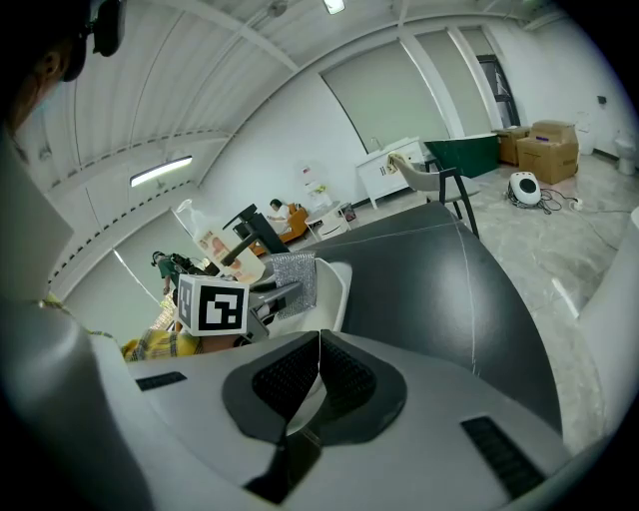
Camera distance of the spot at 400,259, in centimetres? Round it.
About 20 cm.
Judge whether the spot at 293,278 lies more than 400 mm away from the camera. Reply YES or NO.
NO.
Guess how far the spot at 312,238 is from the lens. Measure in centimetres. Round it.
About 278 cm.
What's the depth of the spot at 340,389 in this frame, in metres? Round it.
About 0.07 m.
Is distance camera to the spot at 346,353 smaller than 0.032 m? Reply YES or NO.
NO.
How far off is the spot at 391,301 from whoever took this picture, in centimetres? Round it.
About 16 cm.
